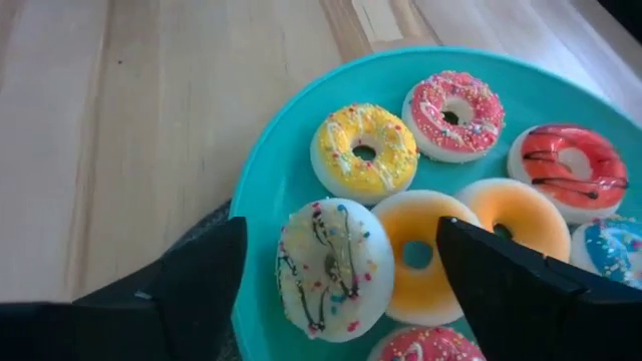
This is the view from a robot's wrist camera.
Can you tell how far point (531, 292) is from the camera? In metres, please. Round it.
about 0.07 m
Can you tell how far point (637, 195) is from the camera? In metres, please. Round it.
about 0.15 m
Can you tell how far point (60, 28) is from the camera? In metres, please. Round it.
about 0.21 m
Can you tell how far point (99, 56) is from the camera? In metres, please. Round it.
about 0.20 m
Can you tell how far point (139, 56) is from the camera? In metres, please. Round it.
about 0.20 m
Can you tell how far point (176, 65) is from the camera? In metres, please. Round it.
about 0.20 m
